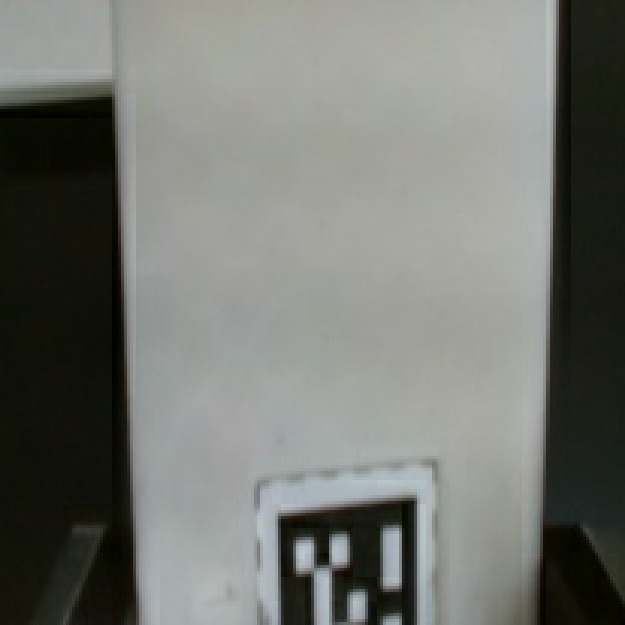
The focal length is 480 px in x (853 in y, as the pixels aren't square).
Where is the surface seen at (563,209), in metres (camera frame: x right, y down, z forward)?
(0.126, -0.029, 0.241)

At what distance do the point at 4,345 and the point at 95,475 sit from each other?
1.99 inches

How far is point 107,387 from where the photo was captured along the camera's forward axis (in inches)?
8.63

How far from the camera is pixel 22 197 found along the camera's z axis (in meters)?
0.21

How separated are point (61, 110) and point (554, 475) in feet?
0.85

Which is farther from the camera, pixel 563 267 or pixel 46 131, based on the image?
pixel 563 267

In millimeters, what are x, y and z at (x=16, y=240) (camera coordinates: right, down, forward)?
(-129, -18, 208)

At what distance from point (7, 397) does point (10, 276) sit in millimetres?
31

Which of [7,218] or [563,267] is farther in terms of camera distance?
[563,267]

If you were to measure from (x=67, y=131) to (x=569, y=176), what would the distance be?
23.7 centimetres

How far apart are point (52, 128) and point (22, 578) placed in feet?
0.39

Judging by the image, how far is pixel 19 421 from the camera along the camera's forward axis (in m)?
0.22

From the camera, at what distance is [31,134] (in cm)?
20.5

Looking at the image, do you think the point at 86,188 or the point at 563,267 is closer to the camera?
the point at 86,188

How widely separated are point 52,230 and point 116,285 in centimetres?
2.9

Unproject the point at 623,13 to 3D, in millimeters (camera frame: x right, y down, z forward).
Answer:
(154, -83, 236)

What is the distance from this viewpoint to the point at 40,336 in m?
0.21

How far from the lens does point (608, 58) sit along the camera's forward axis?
0.779 ft

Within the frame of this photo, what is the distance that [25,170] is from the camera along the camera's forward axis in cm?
20.6

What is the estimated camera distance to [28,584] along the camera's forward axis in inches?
8.78

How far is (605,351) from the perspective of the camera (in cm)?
25.1
